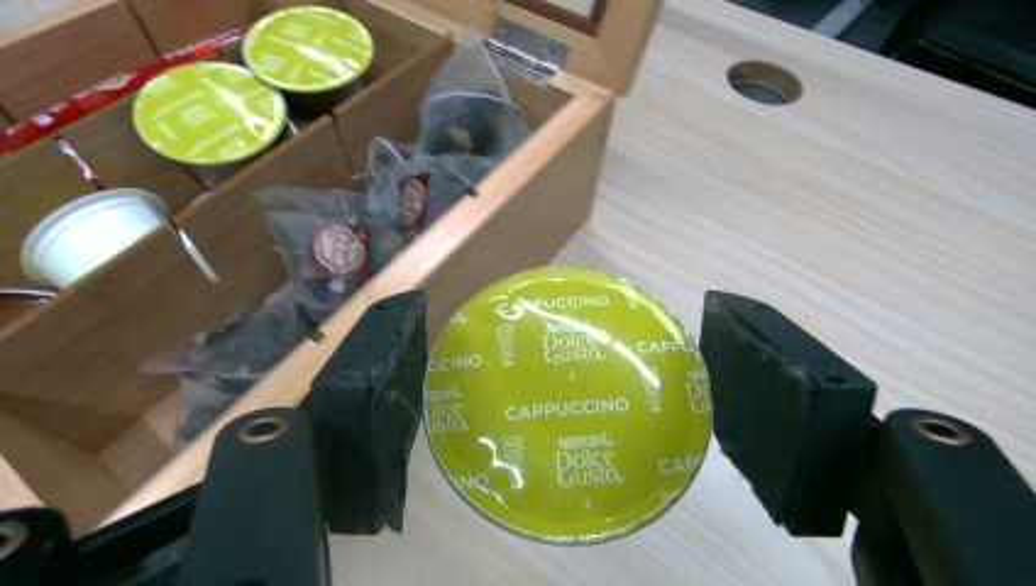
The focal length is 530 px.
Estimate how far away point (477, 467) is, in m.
0.09
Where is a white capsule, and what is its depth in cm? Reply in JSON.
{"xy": [94, 230], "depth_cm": 19.1}
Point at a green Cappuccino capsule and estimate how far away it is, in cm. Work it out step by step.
Pixel: (563, 408)
Opposite edges: (423, 405), (709, 405)
Apparent size = 709 - 423 = 286 px
Real size ≈ 4.7 cm
Depth = focal length · real size / apparent size = 530 · 4.7 / 286 = 8.7 cm
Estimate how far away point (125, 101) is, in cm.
20.2
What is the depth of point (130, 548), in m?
0.06
